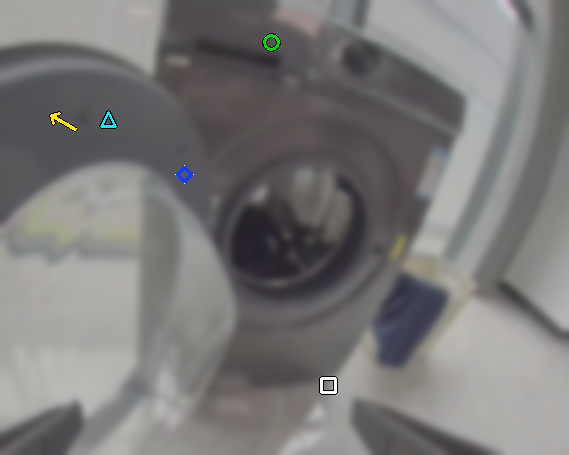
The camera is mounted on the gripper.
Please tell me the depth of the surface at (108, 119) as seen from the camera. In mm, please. 168 mm
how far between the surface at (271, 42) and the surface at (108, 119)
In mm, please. 286 mm
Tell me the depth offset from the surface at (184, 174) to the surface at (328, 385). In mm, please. 521 mm
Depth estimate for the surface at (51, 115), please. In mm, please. 125 mm
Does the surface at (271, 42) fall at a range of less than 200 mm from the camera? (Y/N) N
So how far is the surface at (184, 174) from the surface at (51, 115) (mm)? 171 mm
